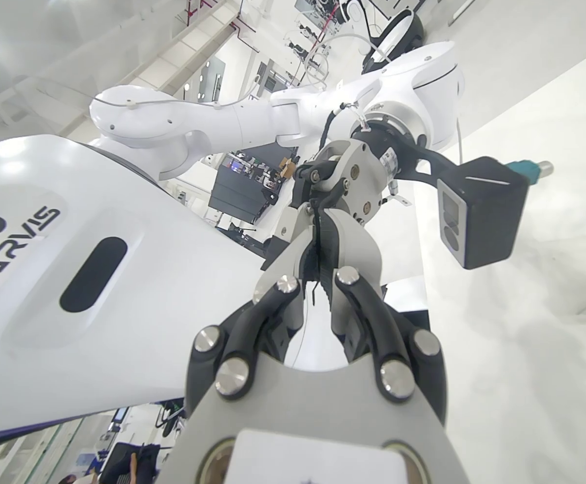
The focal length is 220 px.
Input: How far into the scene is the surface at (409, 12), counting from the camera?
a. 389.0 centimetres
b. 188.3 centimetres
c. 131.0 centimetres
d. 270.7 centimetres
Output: b
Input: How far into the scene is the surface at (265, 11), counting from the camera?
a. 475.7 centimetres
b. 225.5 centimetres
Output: a
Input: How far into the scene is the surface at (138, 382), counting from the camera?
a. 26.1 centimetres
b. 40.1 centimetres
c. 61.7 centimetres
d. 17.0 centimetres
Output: a
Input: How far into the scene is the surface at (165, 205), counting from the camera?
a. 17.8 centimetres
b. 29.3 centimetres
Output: b
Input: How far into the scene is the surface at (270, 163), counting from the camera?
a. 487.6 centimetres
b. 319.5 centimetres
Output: a
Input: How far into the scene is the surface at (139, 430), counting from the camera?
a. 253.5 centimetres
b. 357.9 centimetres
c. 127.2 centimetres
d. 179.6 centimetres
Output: b
